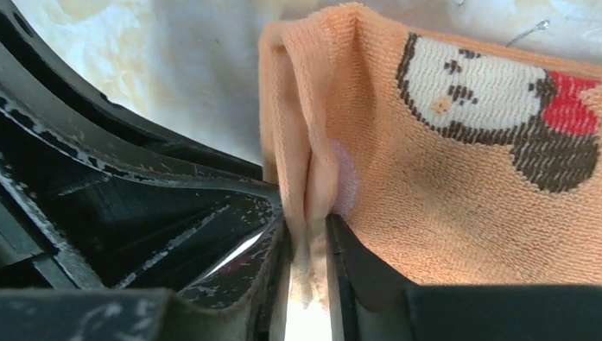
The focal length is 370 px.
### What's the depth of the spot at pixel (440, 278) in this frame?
14.0 centimetres

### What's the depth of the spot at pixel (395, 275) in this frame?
8.4 centimetres

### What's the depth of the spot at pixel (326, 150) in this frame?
12.4 centimetres

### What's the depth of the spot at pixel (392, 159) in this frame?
12.4 centimetres

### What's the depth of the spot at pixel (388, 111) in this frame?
11.4 centimetres

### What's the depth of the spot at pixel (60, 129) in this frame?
8.7 centimetres

